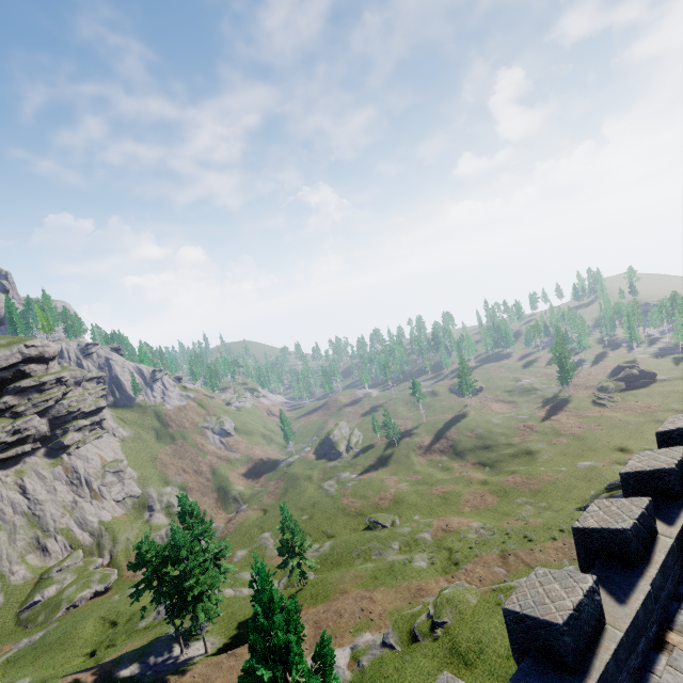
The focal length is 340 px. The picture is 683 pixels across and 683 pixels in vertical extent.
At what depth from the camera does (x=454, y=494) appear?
57188 mm

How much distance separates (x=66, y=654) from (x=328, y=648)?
48736 millimetres

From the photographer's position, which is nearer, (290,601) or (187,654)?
(290,601)

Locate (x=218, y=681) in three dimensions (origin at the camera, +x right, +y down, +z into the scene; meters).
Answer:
(-10.37, 28.58, 28.72)

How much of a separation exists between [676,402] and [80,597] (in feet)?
359

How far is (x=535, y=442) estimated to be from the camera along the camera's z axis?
67.9 metres

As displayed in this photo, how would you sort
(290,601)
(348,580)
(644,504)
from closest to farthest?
(644,504) → (290,601) → (348,580)

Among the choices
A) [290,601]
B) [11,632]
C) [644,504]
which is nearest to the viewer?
[644,504]

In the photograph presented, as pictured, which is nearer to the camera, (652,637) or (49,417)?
(652,637)

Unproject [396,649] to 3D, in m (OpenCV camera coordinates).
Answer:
(4.15, 23.23, 25.77)

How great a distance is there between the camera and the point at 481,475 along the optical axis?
209ft

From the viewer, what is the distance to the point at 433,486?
206 feet

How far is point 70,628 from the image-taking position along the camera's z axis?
43625mm

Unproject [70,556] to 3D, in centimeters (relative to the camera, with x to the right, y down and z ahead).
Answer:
(-4407, 3503, 5562)

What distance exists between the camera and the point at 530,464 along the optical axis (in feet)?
198

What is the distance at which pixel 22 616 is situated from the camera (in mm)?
47969

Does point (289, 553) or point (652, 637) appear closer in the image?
point (652, 637)

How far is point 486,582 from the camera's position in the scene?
1368 inches

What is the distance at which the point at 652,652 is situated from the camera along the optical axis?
22.0 feet

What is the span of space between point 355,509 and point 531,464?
32116 mm

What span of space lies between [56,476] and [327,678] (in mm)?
75569

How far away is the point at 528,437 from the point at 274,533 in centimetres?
5332

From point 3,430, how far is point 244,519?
45.0m
